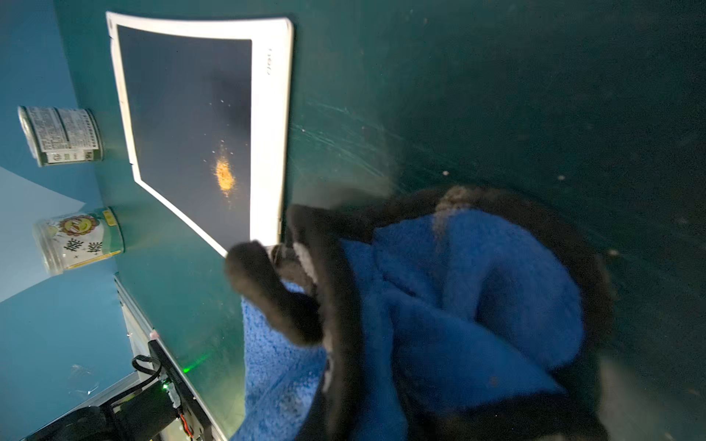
- pixel column 188, row 105 vs pixel column 440, row 160 closest: Pixel column 440, row 160
- farther object (pixel column 369, row 42 | pixel column 63, row 89): Pixel column 63, row 89
- distance between pixel column 369, row 42 and pixel column 440, row 160: 5.1 cm
- pixel column 188, row 105 distance from pixel column 591, row 215: 23.3 cm
- pixel column 523, row 152 distance from viewpoint: 7.5 cm
